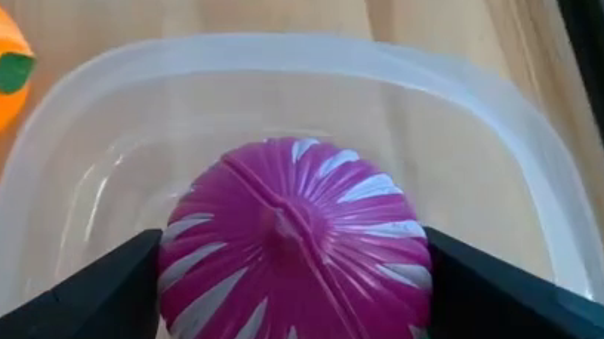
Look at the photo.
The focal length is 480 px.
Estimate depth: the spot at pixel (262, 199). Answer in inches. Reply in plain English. I'd estimate 3.4 in.
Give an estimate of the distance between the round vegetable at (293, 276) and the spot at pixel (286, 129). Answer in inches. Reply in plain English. Estimated: 4.4 in.
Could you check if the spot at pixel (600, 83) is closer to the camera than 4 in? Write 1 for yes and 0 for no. 0
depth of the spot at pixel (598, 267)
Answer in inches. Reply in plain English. The camera is 8.0 in from the spot at pixel (598, 267).
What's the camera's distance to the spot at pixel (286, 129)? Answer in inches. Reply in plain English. Around 7.4 in.
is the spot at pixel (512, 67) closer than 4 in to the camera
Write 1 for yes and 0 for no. 0
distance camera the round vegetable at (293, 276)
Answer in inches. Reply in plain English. Roughly 3.2 in from the viewpoint.
